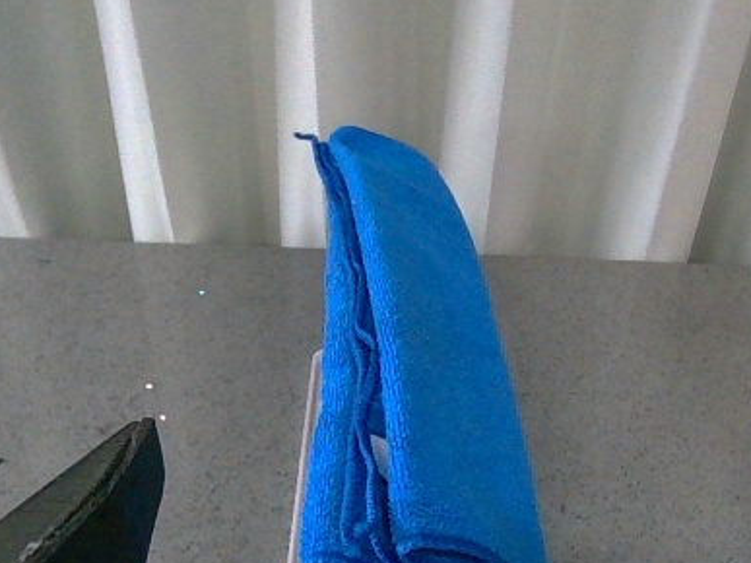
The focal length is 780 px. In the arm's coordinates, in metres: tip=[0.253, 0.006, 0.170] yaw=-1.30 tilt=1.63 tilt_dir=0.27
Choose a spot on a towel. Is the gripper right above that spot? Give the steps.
Towel: at (427, 377)
Where the gripper would land: below the picture
Error right in the picture ≈ 0.007 m
Error up in the picture ≈ 0.198 m
Picture right, in the arm's axes = (cos(yaw), sin(yaw)) = (cos(-1.30), sin(-1.30)) = (0.267, -0.964)
Picture up, in the arm's axes = (-sin(yaw), cos(yaw)) = (0.964, 0.267)
Move = error right × picture right + error up × picture up = 0.007 × (0.267, -0.964) + 0.198 × (0.964, 0.267) = (0.193, 0.046) m
Target = tip + move = (0.253, 0.006) + (0.193, 0.046) = (0.446, 0.052) m
Distance to move = √(0.193² + 0.046²) = 0.198 m
Lined up (within 0.02 m)? 0.198 ≥ 0.02, so no
